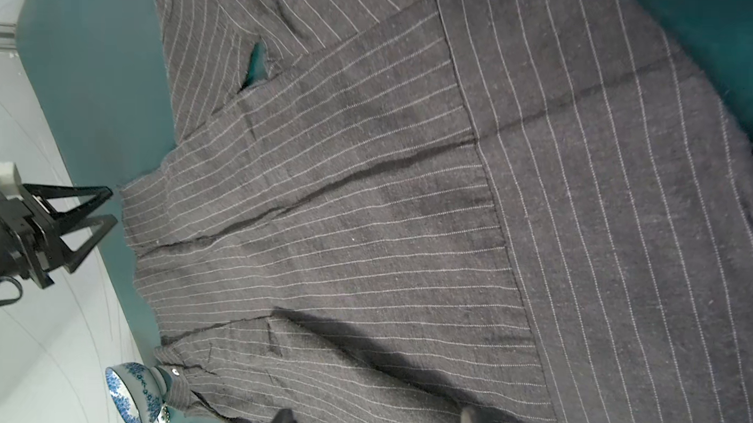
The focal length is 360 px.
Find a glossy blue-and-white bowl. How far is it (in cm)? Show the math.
Position in the image: (135, 393)
Opposite edges: (124, 363), (154, 420)
Size in the image = sqrt((154 - 124)^2 + (420 - 363)^2) = 64 px
Actual size: about 10.1 cm
Depth = focal length * actual size / size in the image = 360 * 10.1 / 64 = 56.8 cm
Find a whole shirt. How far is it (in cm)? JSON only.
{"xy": [402, 193], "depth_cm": 23.1}
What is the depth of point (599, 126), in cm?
16.2
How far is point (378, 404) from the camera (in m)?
0.273
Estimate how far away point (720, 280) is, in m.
0.151
